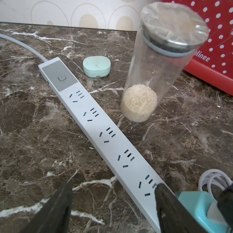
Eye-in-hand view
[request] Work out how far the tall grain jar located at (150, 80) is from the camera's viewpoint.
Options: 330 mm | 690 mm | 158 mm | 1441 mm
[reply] 158 mm
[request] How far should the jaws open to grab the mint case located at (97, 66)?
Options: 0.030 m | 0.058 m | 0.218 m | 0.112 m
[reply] 0.058 m
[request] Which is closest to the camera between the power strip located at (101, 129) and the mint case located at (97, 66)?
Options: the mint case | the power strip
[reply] the power strip
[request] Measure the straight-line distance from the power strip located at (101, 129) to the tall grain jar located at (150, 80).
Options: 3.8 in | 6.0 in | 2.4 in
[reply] 3.8 in
